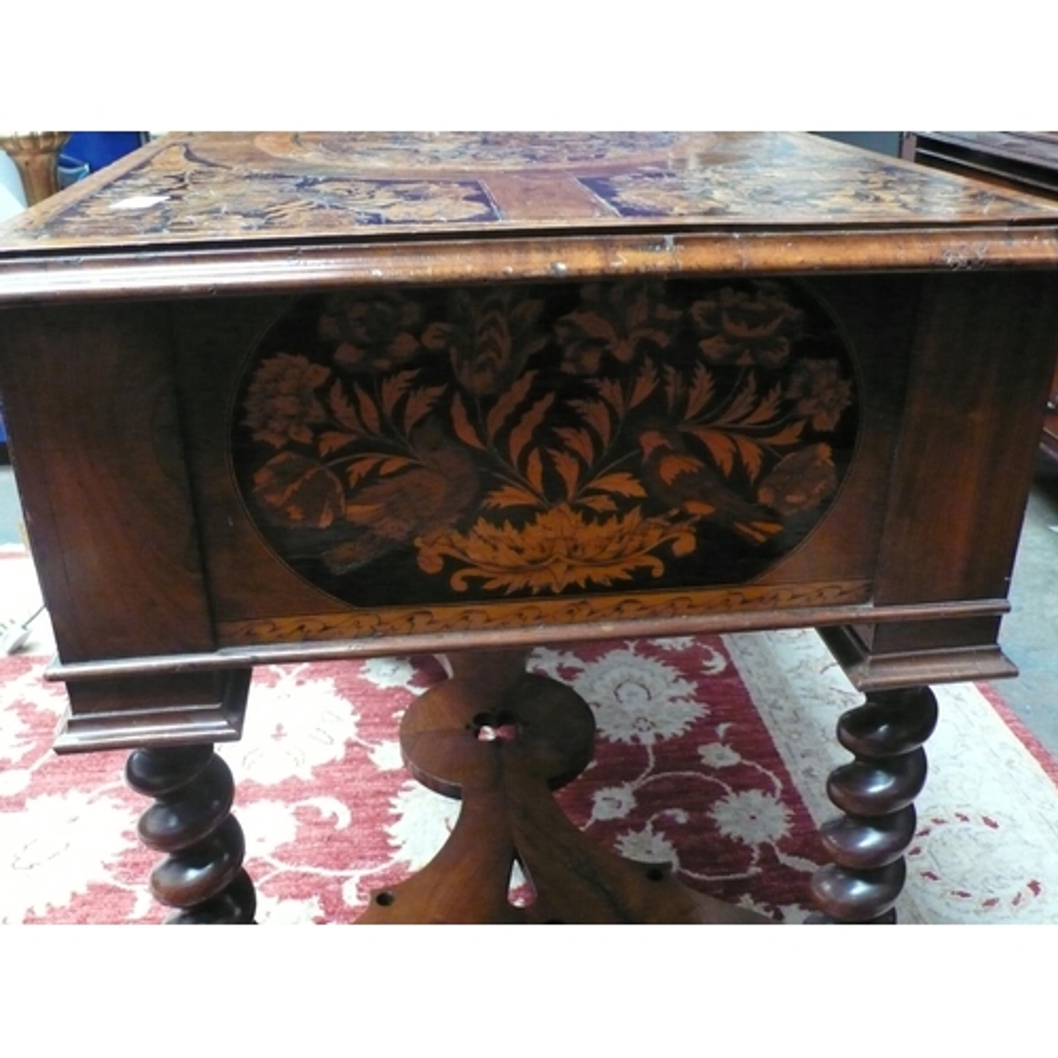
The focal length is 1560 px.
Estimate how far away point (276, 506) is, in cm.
94.1
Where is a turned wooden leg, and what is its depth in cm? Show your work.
Position in the image: (874, 805)
Endpoints: (849, 921), (900, 690)
Size in the image = sqrt((900 - 849)^2 + (921 - 690)^2) = 237 px
Physical size: about 17.0 cm
Depth = focal length * physical size / size in the image = 1560 * 17.0 / 237 = 111.9 cm
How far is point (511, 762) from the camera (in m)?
1.441
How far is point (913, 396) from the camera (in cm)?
94.3
